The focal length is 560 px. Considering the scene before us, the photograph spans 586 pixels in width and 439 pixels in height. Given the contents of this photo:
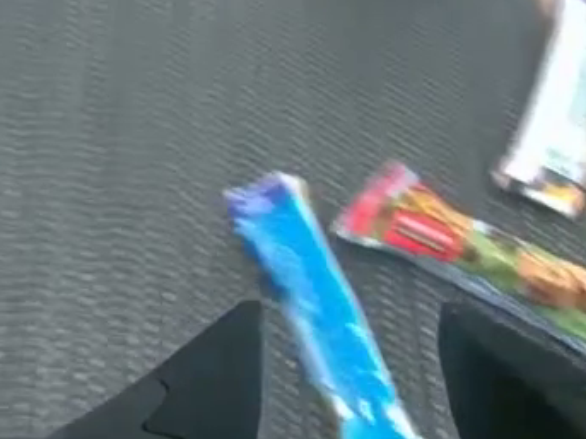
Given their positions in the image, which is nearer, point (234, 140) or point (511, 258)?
point (511, 258)

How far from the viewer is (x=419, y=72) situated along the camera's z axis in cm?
29.4

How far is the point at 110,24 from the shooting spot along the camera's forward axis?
298 millimetres

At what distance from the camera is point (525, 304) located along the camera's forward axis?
227mm

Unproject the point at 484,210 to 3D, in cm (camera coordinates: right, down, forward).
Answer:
(9.0, -0.4, 26.1)

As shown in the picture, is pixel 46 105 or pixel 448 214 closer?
pixel 448 214

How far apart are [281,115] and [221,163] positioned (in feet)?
0.131

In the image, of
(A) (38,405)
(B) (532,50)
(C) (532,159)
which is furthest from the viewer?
(B) (532,50)

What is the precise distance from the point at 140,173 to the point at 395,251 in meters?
0.123

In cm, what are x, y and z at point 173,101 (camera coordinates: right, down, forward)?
(-5.9, -5.8, 28.0)

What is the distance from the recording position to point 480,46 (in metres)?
0.302

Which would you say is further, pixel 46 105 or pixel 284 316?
pixel 46 105

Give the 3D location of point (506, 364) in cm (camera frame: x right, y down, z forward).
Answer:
(3.1, 2.1, 7.8)

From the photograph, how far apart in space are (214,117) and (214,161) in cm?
2.5

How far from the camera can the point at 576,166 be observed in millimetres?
254

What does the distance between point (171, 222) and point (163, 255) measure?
0.016 meters

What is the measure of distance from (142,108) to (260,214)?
8.9cm

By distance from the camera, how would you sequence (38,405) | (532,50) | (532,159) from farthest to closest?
1. (532,50)
2. (532,159)
3. (38,405)

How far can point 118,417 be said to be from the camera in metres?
0.064

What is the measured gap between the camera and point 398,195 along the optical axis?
0.789ft

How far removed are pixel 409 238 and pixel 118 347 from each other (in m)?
0.129

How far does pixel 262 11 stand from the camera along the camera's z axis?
307 mm

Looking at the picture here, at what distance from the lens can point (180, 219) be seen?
0.253 m
